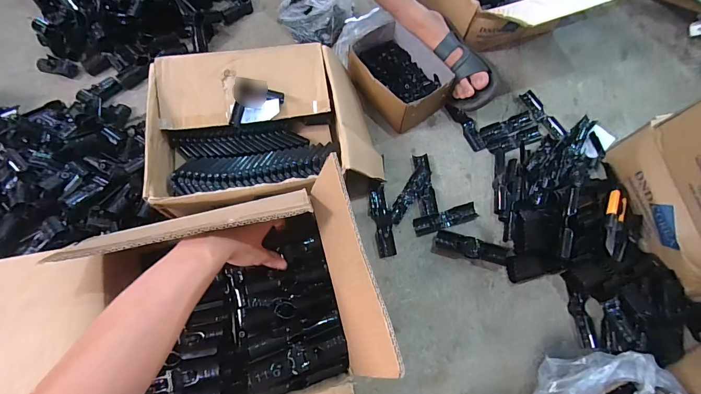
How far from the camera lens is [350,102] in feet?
2.20

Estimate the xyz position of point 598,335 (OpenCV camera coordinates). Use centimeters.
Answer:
(42.9, 23.9, 60.4)

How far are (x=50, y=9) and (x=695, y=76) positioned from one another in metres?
1.48

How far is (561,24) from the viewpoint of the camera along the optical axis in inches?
34.47

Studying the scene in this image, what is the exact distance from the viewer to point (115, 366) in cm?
26.5

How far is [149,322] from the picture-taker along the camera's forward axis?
0.30 m

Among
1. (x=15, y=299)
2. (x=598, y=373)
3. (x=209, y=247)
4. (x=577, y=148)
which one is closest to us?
(x=209, y=247)

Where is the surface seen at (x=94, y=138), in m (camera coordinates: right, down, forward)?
(-0.477, -0.110, 0.651)

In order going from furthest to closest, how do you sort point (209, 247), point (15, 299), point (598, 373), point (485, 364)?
point (485, 364) > point (598, 373) > point (15, 299) > point (209, 247)

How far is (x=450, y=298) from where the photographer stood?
2.084ft

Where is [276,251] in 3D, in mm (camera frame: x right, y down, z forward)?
(-120, 87, 562)

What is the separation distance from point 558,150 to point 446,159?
0.24 metres

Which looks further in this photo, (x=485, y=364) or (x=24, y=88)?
(x=24, y=88)

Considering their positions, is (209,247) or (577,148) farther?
(577,148)

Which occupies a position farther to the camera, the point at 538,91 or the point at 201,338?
the point at 538,91

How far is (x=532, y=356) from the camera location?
60.3 cm

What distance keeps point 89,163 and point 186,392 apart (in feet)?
1.49

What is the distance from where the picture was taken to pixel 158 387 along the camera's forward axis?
0.48 metres

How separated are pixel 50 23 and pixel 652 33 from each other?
1.43 m

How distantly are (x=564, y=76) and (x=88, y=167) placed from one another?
3.401ft

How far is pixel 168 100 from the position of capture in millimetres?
628

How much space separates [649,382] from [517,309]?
196mm

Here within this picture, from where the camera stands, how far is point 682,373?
55.1 centimetres
